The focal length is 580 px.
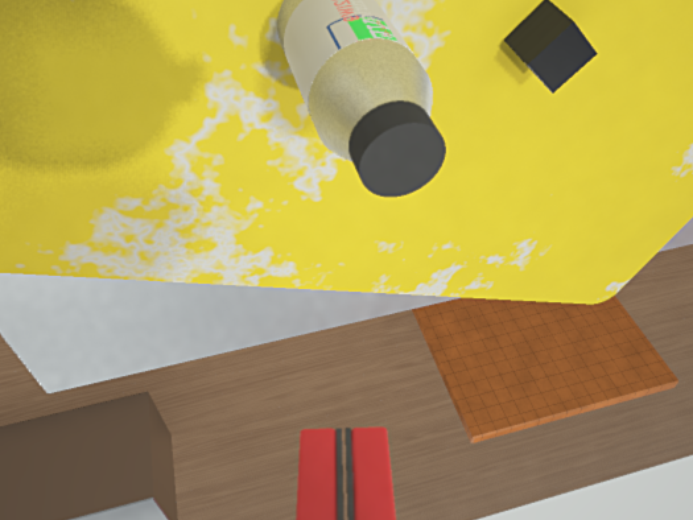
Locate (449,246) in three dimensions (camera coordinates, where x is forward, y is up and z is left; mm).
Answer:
(393, 9, -70)

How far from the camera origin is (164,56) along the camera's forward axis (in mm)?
247

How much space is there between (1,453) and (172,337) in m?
1.925

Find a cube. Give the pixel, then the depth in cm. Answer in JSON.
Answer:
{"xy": [551, 45], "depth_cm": 26.5}

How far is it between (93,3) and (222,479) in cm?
280.5

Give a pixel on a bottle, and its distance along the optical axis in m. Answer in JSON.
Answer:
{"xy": [361, 83], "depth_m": 0.192}

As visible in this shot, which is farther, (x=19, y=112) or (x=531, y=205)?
(x=531, y=205)

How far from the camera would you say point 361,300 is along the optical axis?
0.412 meters

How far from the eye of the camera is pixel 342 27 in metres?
0.208

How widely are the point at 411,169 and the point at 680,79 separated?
23.8 cm

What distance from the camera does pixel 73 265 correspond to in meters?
0.317

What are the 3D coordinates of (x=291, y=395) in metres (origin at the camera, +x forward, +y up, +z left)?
(2.345, -0.547, 0.224)

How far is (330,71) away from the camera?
7.79 inches

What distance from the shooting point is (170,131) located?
273mm

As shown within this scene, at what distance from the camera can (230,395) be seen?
87.52 inches

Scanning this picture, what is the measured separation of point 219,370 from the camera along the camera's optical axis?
208.3 cm

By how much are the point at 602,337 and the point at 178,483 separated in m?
2.010
